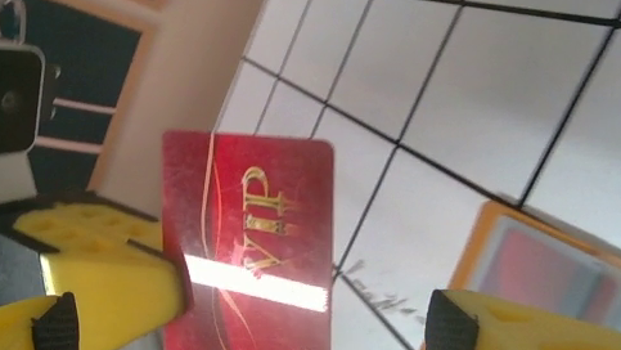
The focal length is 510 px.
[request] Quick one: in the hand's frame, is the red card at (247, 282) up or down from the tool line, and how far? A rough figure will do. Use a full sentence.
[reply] The up/down move of the end effector in its own frame that lines it up with the red card at (247, 282) is 2 cm down.
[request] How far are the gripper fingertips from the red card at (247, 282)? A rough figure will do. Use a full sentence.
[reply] The distance from the fingertips to the red card at (247, 282) is 4 cm.
